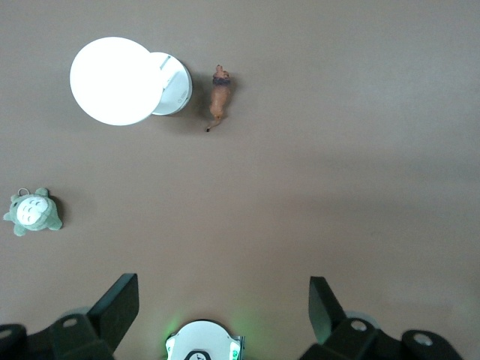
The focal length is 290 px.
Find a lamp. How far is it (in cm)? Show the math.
Location: (122, 82)
Opposite edges: (114, 125), (143, 47)
Apparent size = sqrt((143 - 114)^2 + (125 - 47)^2) = 83 px
Actual size: about 11.1 cm
Depth = focal length * actual size / apparent size = 290 * 11.1 / 83 = 38.8 cm
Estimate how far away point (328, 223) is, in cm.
66.7
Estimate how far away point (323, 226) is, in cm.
66.9
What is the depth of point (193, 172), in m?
0.64
